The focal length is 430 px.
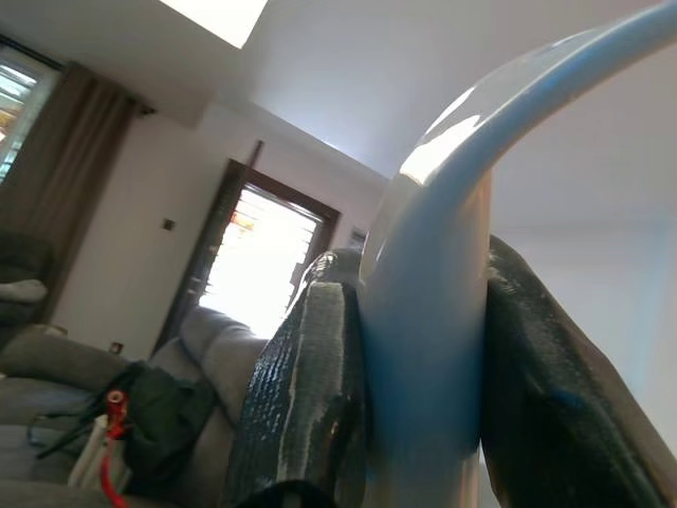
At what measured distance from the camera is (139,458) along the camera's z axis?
875mm

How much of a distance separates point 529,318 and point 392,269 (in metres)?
0.02

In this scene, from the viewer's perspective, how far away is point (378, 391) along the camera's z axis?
69mm

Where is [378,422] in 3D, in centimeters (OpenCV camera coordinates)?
(0.6, 2.9, 7.0)

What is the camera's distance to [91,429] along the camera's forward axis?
3.542ft

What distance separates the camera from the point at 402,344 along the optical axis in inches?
2.61

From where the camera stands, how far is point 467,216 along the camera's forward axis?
0.202ft

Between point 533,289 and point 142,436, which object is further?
point 142,436

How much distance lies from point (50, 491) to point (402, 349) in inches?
41.42

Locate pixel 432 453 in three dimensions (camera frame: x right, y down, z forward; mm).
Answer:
(15, 34, 71)

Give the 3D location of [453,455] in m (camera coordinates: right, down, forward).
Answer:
(0.019, 0.035, 0.071)

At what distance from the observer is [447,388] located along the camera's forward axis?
2.64 inches

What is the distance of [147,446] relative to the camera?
88.2cm

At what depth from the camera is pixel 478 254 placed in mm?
64

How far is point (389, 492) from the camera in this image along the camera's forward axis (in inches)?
2.96

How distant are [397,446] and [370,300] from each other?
0.03 meters
